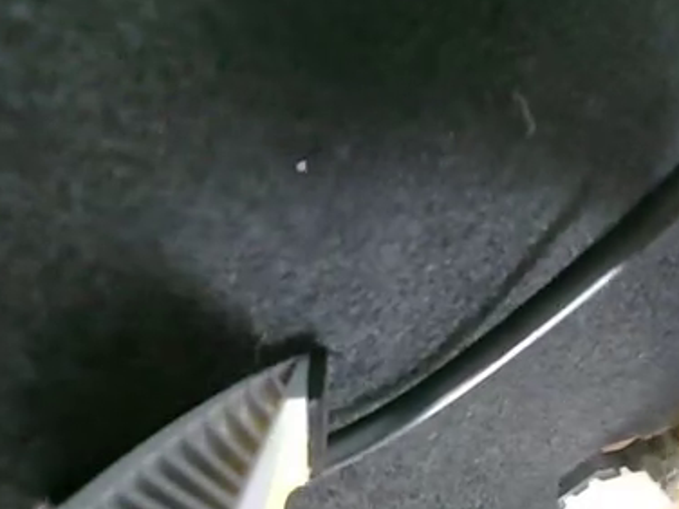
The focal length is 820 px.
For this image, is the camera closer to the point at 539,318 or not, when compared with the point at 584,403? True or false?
True

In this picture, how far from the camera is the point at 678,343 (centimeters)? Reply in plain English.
Estimated at 20.2 cm.

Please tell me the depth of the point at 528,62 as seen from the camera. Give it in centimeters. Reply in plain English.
Maybe 11.5 cm.

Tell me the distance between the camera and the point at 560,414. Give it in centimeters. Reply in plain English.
19.6 cm from the camera.

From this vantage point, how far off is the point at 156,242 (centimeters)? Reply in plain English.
The point at 156,242 sits about 10.5 cm away.

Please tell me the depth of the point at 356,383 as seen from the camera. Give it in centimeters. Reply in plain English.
Around 15.0 cm.

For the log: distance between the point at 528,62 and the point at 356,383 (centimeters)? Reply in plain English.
About 6.6 cm, straight-line.

